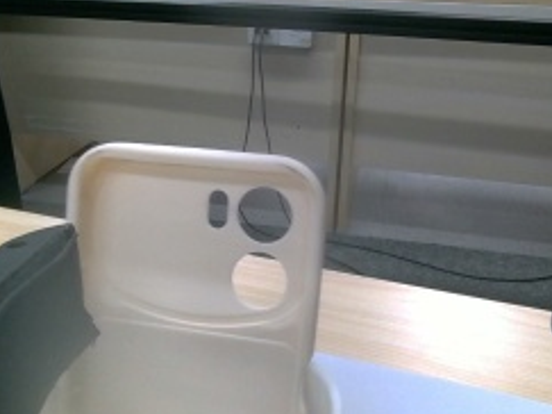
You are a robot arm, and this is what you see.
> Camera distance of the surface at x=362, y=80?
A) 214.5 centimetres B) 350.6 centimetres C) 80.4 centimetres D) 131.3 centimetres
D) 131.3 centimetres
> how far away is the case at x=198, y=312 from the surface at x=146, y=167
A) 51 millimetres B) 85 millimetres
A) 51 millimetres
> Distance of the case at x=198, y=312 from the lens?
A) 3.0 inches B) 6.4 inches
B) 6.4 inches
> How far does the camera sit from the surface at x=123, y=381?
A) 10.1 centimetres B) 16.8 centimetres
B) 16.8 centimetres
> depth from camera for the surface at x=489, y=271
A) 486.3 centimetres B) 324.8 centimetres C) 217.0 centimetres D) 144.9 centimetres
D) 144.9 centimetres
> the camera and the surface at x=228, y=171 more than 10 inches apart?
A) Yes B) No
B) No
